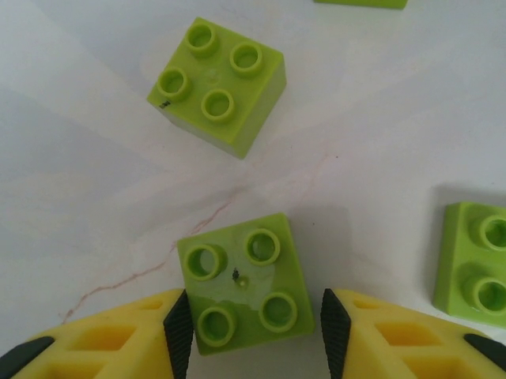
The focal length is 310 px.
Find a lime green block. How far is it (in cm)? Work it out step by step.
Pixel: (247, 291)
Endpoints: (233, 226), (258, 343)
Span in the image = sqrt((258 - 233)^2 + (343 - 226)^2) = 120 px
Real span: about 3.2 cm
Distance from the camera = focal length * real span / span in the image = 310 * 3.2 / 120 = 8.3 cm
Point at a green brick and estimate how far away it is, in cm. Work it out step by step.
Pixel: (470, 292)
Endpoints: (468, 318), (484, 204)
Span in the image = sqrt((484 - 468)^2 + (318 - 204)^2) = 115 px
Real span: about 3.1 cm
Distance from the camera = focal length * real span / span in the image = 310 * 3.1 / 115 = 8.4 cm
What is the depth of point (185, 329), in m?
0.085
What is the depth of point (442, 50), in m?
0.102
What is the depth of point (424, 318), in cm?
7.0
